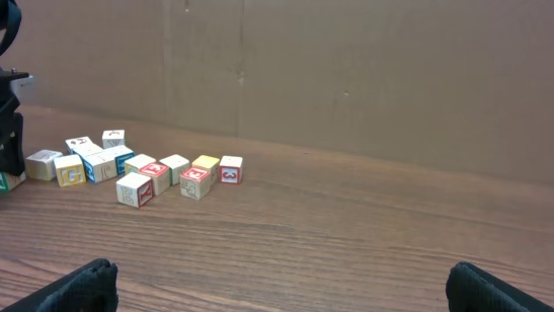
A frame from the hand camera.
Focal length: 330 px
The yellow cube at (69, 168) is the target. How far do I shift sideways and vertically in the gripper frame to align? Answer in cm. left 29.1 centimeters, then down 11.9 centimeters
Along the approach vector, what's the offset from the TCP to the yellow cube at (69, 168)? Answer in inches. 12.1 inches
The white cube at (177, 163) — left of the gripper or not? yes
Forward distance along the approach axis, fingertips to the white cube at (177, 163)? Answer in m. 0.340 meters
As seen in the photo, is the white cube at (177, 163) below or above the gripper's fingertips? above
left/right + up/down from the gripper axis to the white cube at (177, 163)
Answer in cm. left 16.0 centimeters, then down 12.6 centimeters
